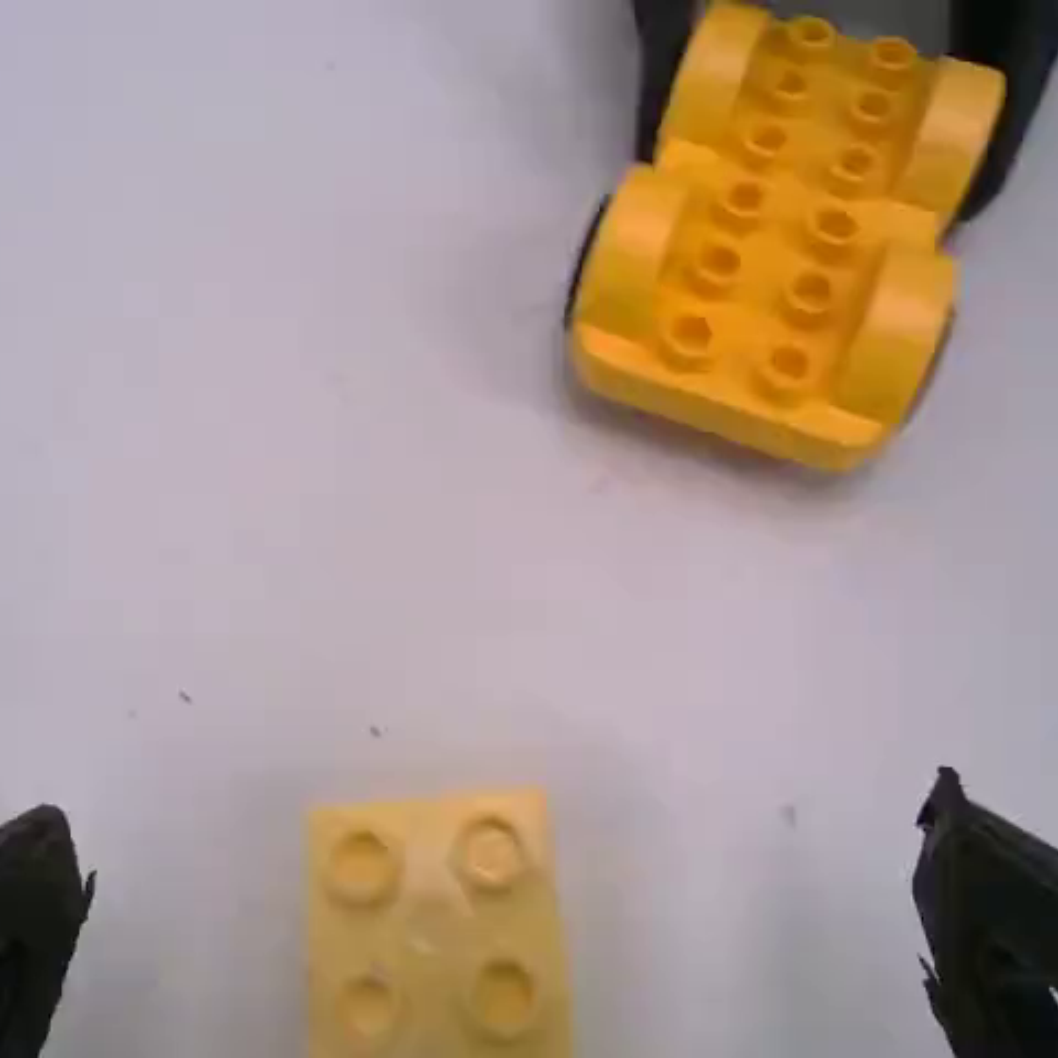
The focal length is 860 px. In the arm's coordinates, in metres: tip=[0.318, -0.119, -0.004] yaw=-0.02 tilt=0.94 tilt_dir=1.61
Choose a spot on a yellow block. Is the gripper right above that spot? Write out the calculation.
Yellow block: pixel (435, 915)
Going straight down, the gripper lands at: (508, 865)
Error right in the image ≈ -0.010 m
Error up in the image ≈ -0.006 m
Image right, in the arm's axes = (cos(yaw), sin(yaw)) = (cos(-0.02), sin(-0.02)) = (1.000, -0.020)
Image up, in the arm's axes = (-sin(yaw), cos(yaw)) = (0.020, 1.000)
Move = error right × image right + error up × image up = -0.010 × (1.000, -0.020) + (-0.006) × (0.020, 1.000) = (-0.010, -0.006) m
Target = tip + move = (0.318, -0.119) + (-0.010, -0.006) = (0.308, -0.125) m
Length of the move = √((-0.010)² + (-0.006)²) = 0.012 m
Lined up (within 0.02 m)? 0.012 < 0.02, so yes
